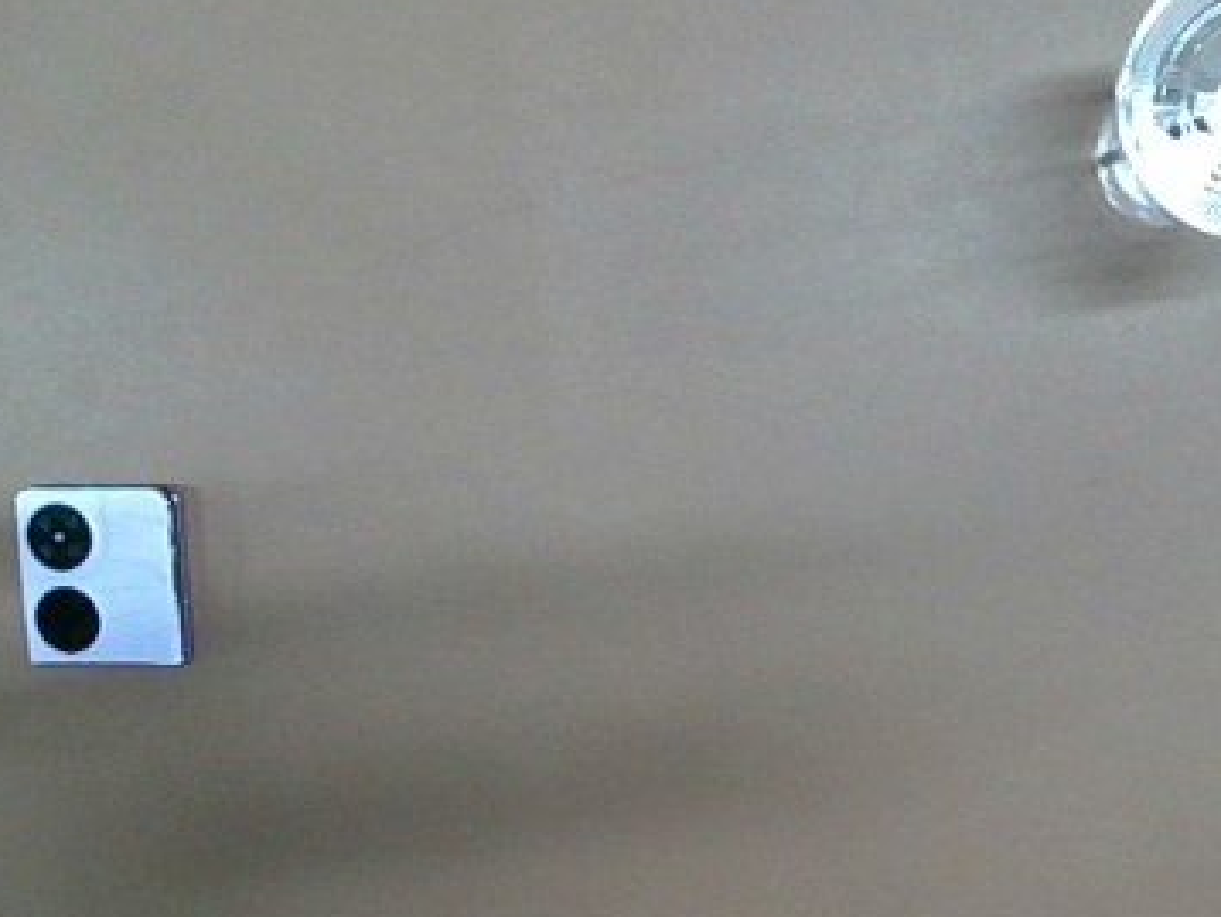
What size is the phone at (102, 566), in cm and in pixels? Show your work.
Physical span ≈ 8.5 cm
Opposite edges: (102, 485), (102, 663)
Apparent span = 663 − 485 = 178 px
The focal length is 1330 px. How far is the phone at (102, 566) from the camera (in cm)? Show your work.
Depth = focal length × physical span / apparent span = 1330 × 8.5 / 178 = 63.5 cm
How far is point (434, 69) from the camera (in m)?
0.593
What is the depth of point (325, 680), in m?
0.641
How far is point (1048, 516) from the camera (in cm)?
61.4
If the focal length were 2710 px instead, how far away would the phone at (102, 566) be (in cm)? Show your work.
Depth = focal length × physical span / apparent span = 2710 × 8.5 / 178 = 129.4 cm
